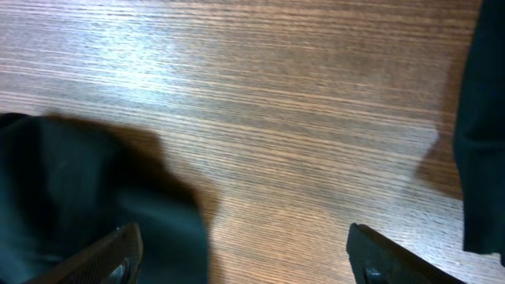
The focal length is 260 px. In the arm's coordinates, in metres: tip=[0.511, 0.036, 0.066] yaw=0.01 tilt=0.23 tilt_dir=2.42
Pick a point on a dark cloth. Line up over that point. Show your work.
Dark cloth: pixel (479, 135)
Going straight down, the gripper lands at: (269, 165)
Error right in the image ≈ 0.101 m
Error up in the image ≈ 0.031 m
Image right, in the arm's axes = (cos(yaw), sin(yaw)) = (cos(0.01), sin(0.01)) = (1.000, 0.010)
Image up, in the arm's axes = (-sin(yaw), cos(yaw)) = (-0.010, 1.000)
Move = error right * image right + error up * image up = 0.101 * (1.000, 0.010) + 0.031 * (-0.010, 1.000) = (0.101, 0.032) m
Target = tip + move = (0.511, 0.036) + (0.101, 0.032) = (0.612, 0.068) m
Length of the move = sqrt(0.101^2 + 0.032^2) = 0.106 m
Lined up already (within 0.02 m)? 0.106 >= 0.02, so no
